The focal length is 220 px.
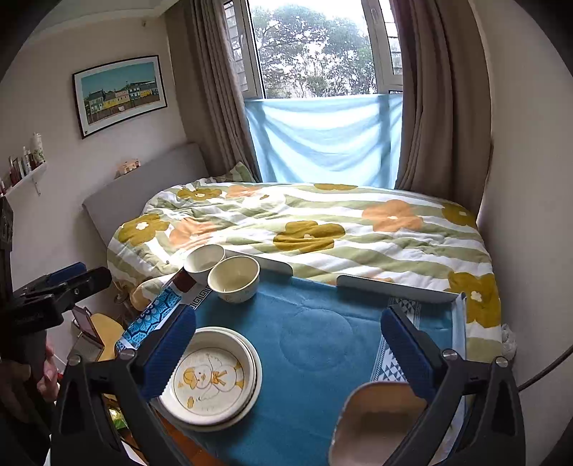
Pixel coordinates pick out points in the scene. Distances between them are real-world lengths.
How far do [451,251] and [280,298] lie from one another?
0.673 metres

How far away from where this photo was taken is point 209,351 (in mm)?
319

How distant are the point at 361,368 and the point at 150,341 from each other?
307mm

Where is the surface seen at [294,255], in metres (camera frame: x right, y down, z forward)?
(0.029, 0.035, 0.781)

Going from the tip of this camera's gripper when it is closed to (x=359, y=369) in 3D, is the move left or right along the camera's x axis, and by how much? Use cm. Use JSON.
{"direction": "right", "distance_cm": 10.9}

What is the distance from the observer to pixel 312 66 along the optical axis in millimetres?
1058

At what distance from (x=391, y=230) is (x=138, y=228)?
1168 millimetres

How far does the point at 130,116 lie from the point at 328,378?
65.11 inches

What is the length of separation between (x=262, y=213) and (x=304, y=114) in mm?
757

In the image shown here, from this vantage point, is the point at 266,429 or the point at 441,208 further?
the point at 441,208

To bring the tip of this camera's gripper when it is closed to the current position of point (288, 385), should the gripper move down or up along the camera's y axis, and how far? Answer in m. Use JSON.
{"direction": "down", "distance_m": 0.173}

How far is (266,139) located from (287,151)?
0.586 ft

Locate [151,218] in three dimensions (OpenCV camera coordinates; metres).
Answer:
(-0.724, -0.146, 1.017)

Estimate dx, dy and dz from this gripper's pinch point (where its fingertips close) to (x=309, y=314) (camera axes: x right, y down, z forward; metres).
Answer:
(0.039, 0.088, 0.254)

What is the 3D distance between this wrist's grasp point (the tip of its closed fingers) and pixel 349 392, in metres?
0.234

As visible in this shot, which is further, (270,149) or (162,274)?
(270,149)

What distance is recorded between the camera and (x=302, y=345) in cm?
33.6

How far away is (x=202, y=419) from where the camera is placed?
0.212 m

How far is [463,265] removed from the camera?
23.14 inches

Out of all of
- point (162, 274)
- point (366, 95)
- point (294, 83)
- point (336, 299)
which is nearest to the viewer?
point (336, 299)

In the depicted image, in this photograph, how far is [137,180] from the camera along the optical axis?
110.0 centimetres

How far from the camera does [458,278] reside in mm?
552

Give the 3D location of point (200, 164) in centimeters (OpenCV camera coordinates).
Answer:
(-67.3, -62.8, 154.6)

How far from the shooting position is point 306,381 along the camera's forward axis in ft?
0.933

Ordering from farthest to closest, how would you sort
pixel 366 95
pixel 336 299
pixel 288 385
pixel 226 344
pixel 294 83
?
pixel 294 83 > pixel 366 95 > pixel 336 299 > pixel 226 344 > pixel 288 385

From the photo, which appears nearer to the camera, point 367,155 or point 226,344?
point 226,344

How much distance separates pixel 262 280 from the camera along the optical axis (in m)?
0.468
